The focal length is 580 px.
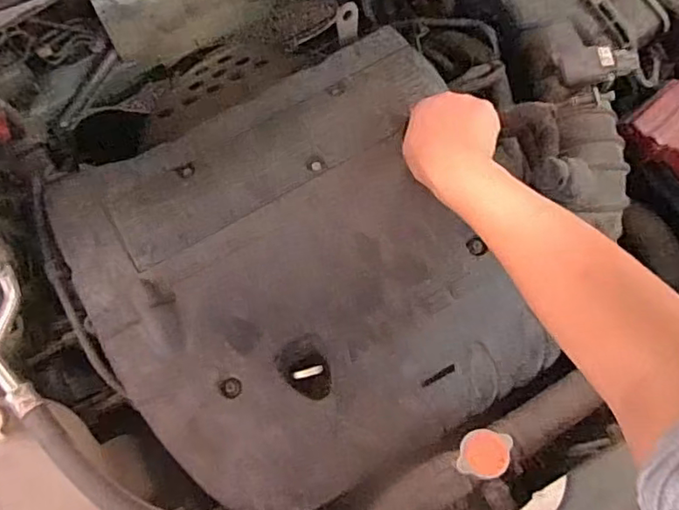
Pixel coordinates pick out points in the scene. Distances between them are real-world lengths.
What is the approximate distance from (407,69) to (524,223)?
0.289m

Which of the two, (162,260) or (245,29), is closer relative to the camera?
(162,260)

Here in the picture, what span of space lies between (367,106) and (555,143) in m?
0.200

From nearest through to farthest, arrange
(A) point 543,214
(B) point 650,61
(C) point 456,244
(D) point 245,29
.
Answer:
(A) point 543,214 → (C) point 456,244 → (B) point 650,61 → (D) point 245,29

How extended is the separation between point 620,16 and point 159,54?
25.50 inches

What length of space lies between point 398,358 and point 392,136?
236mm

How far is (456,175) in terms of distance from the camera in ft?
1.749

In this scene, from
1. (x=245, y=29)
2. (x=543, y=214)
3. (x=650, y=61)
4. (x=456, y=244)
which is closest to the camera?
(x=543, y=214)

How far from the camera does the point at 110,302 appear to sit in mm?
580

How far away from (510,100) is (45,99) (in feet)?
2.239

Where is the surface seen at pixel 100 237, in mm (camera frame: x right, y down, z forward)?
(-253, -18, 602)

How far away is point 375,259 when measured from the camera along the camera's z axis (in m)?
0.598

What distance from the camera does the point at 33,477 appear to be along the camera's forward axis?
56.9cm

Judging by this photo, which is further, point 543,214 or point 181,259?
point 181,259

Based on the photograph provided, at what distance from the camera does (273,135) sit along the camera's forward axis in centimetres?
65.0

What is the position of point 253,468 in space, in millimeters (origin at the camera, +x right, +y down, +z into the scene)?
(-83, 206, 549)

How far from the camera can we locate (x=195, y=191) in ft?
2.056

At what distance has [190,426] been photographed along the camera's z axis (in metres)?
0.541

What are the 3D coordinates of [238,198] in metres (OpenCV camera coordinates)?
(-0.110, -0.060, 0.621)

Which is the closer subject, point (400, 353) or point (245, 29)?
point (400, 353)

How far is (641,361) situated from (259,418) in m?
0.338

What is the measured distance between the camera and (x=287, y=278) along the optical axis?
58.5cm

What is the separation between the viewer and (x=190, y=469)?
1.740ft
